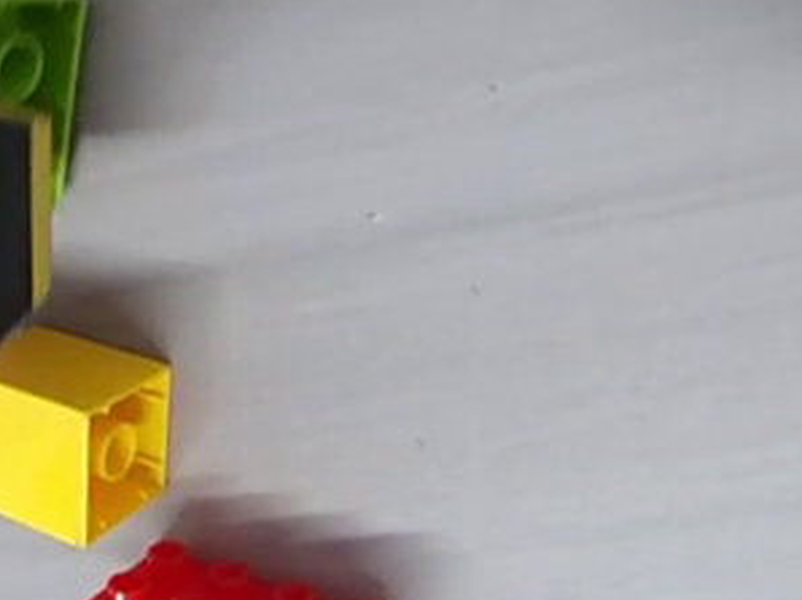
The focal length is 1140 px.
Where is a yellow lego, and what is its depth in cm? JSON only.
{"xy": [63, 421], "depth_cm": 22.3}
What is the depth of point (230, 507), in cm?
24.8
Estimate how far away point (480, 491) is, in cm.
21.7
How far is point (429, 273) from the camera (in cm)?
21.1
